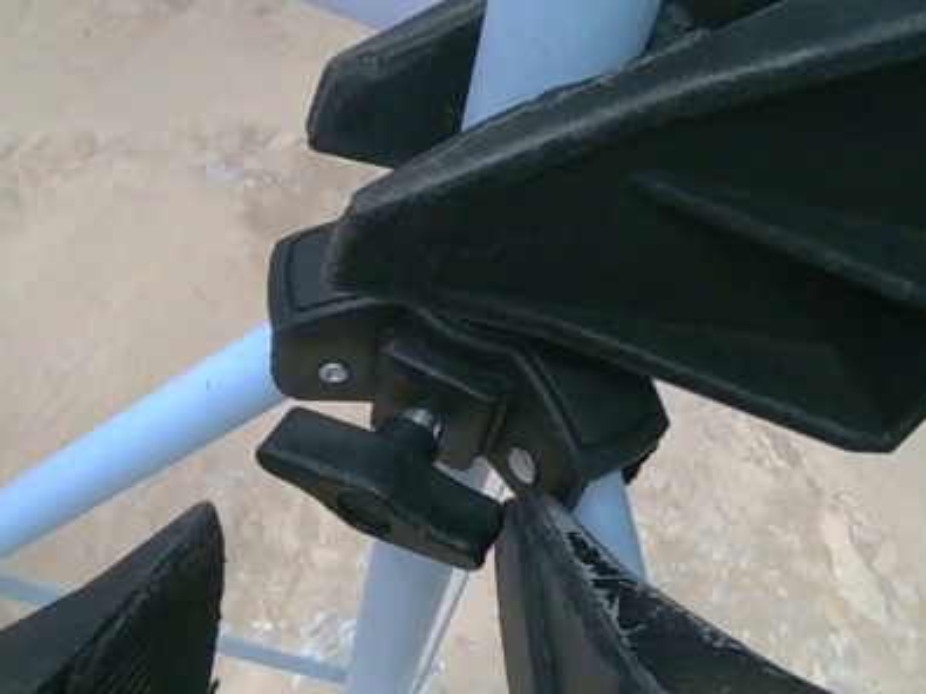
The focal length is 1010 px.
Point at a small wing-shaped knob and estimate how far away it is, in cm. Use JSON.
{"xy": [385, 484], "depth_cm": 13.5}
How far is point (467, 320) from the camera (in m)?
0.137
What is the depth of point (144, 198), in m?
0.491
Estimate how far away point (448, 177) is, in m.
0.113
